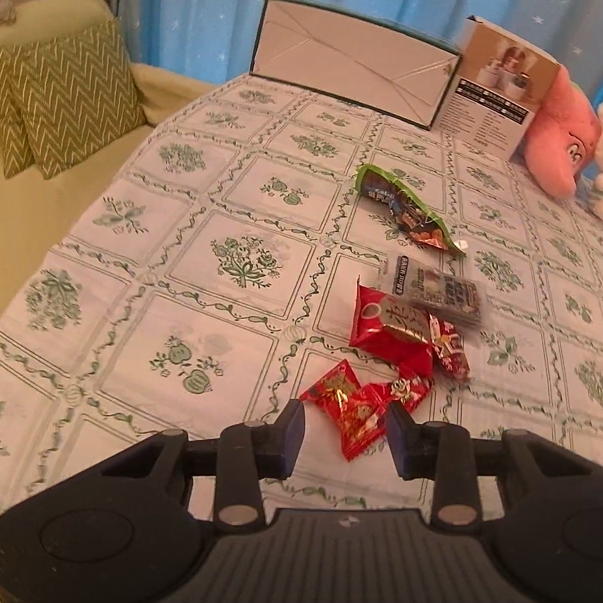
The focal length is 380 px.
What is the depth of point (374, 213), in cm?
31.4
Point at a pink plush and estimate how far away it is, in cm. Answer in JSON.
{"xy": [562, 137], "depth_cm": 44.6}
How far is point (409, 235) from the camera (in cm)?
31.1
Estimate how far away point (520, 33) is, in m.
0.536
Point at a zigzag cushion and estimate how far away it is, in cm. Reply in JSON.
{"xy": [75, 93], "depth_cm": 62.7}
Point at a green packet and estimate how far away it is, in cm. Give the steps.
Location: (378, 184)
Edges: (359, 167), (456, 254)
Size in the image = sqrt((456 - 359)**2 + (254 - 167)**2) = 130 px
True size ~ 10.7 cm
Depth = focal length * true size / size in the image = 380 * 10.7 / 130 = 31.3 cm
